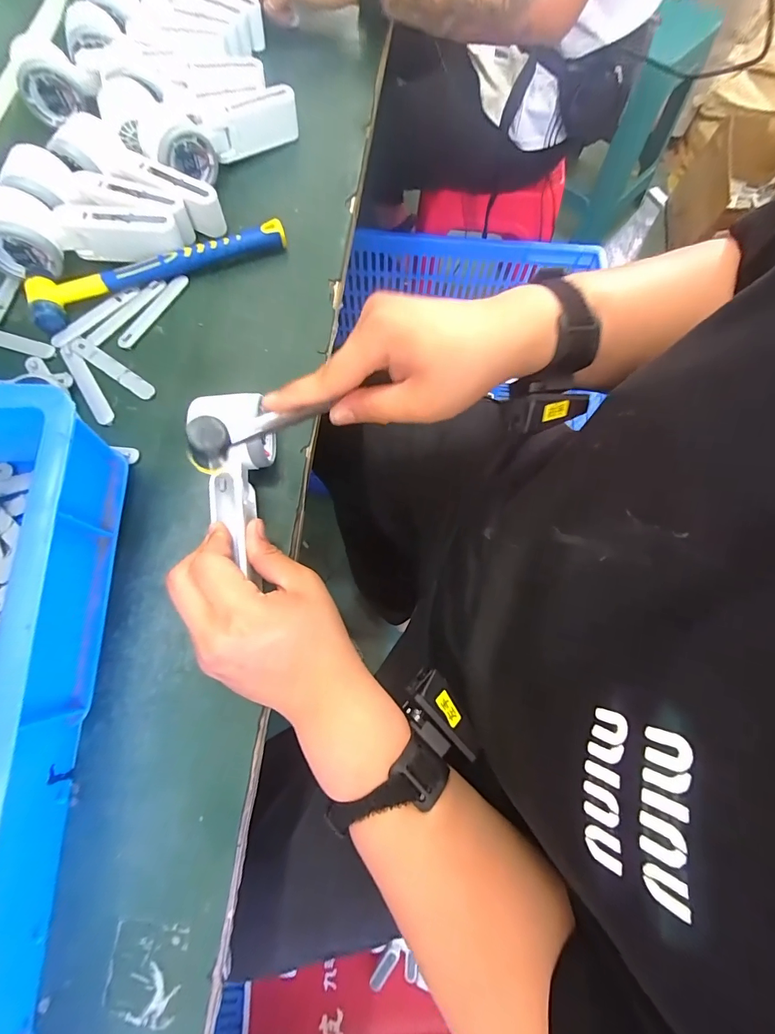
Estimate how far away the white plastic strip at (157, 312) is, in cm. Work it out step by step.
Opposite edges: (186, 276), (120, 348)
True size ~ 9.3 cm
Size in the image = sqrt((186 - 120)**2 + (348 - 276)**2) = 98 px
Focal length ~ 410 px
Depth = focal length * true size / size in the image = 410 * 9.3 / 98 = 38.9 cm
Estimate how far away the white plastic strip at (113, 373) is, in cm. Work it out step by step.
Opposite edges: (74, 340), (152, 398)
True size ~ 8.9 cm
Size in the image = sqrt((152 - 74)**2 + (398 - 340)**2) = 97 px
Depth = focal length * true size / size in the image = 410 * 8.9 / 97 = 37.6 cm
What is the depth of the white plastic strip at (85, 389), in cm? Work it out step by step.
Opposite edges: (66, 345), (109, 425)
True size ~ 8.2 cm
Size in the image = sqrt((109 - 66)**2 + (425 - 345)**2) = 91 px
Depth = focal length * true size / size in the image = 410 * 8.2 / 91 = 36.9 cm
